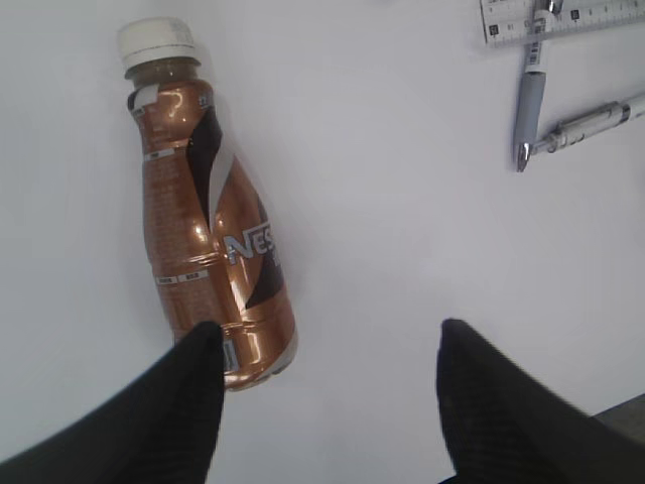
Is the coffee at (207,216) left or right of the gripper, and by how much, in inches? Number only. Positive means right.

-2.0

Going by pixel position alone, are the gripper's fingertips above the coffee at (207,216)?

no

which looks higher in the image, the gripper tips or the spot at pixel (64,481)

the gripper tips

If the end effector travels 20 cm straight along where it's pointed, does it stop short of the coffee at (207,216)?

no

